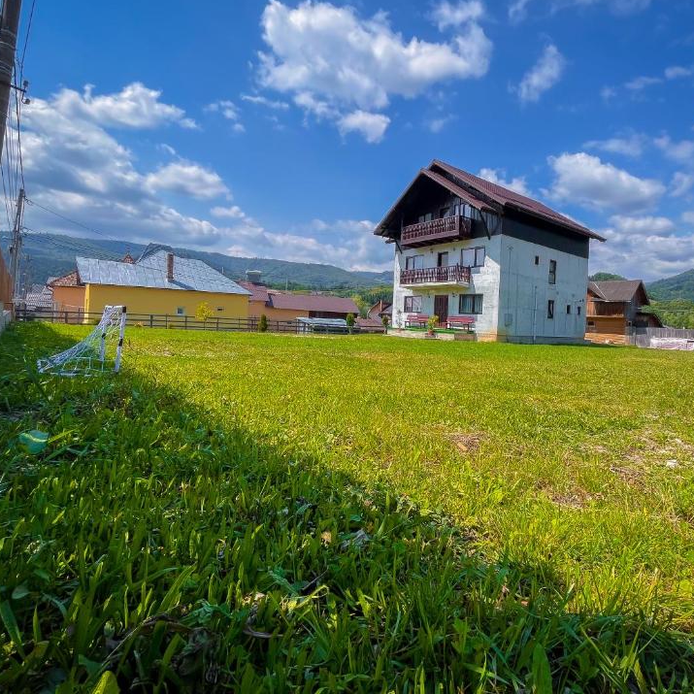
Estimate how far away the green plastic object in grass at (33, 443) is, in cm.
246.5
